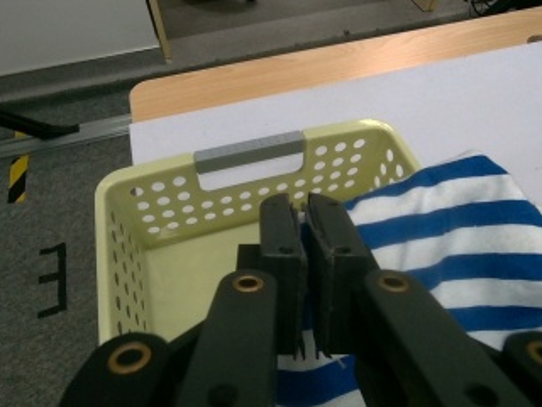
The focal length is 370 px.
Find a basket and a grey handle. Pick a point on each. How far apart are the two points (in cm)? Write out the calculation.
Basket: pixel (175, 226), depth: about 29.2 cm
Grey handle: pixel (224, 156), depth: about 25.3 cm
Difference across the image: about 6.6 cm
Depth difference = 29.2 - 25.3 = 3.9 cm
Straight-line distance = sqrt(difference across the image^2 + depth difference^2) = sqrt(6.6^2 + 3.9^2) = 7.7 cm
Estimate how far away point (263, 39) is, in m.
1.495
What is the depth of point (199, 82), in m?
0.454
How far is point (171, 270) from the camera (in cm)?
29.2
